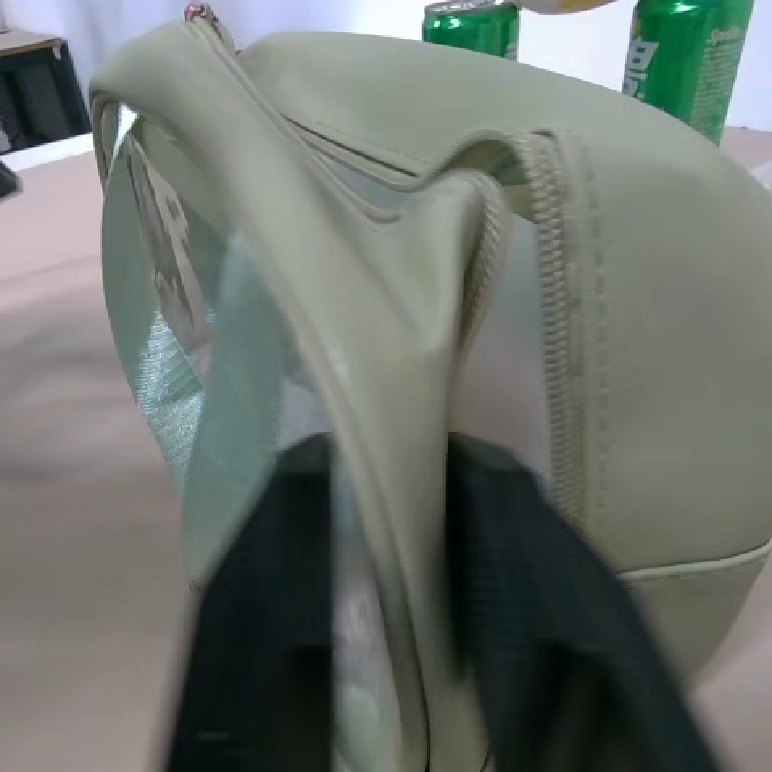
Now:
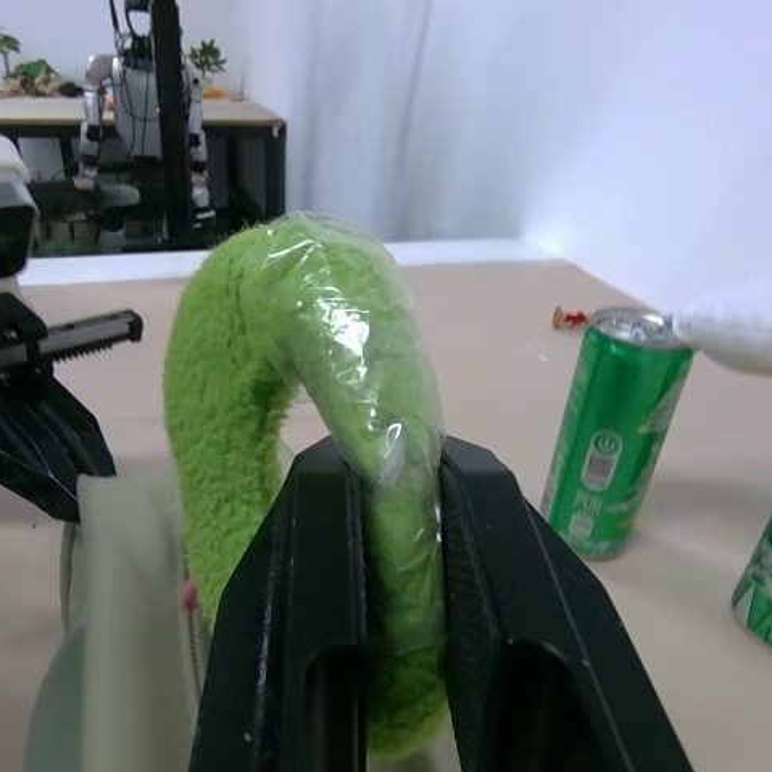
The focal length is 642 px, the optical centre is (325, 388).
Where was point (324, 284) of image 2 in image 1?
out of view
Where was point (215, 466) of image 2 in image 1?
out of view
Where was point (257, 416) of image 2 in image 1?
moved
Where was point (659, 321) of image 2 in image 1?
out of view
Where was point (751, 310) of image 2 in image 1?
out of view
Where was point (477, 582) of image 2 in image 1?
on the gripper
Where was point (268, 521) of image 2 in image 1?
on the gripper
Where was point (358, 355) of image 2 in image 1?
out of view
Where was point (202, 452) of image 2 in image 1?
moved
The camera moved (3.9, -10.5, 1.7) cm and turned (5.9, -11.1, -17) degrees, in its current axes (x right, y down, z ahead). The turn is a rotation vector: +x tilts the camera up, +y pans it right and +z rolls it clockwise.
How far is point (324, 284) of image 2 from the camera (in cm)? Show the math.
Same point in image 1: out of view, so can't triangulate
Estimated depth: about 8.4 cm
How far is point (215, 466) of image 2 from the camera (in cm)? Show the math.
Same point in image 1: out of view, so can't triangulate
Estimated depth: about 10.1 cm
